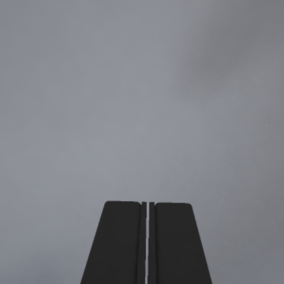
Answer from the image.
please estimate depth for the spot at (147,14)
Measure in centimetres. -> 11.1
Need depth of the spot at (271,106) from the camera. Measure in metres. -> 0.160
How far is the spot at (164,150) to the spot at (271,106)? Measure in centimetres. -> 7.6
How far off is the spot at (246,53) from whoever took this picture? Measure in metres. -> 0.138
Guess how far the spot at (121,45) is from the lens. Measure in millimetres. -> 112
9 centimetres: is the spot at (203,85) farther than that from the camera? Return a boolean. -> true
